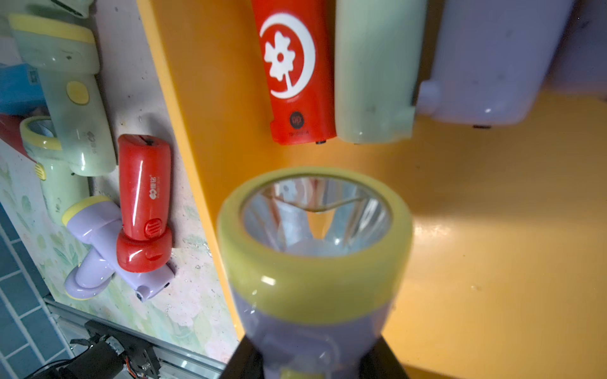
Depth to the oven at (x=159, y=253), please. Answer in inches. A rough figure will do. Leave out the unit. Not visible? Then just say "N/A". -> N/A
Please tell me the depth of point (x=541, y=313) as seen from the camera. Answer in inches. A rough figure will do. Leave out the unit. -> 5
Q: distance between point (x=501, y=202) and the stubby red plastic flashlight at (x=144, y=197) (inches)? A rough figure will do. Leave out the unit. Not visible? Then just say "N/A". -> 10
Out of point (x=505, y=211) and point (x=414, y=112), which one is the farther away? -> point (x=505, y=211)
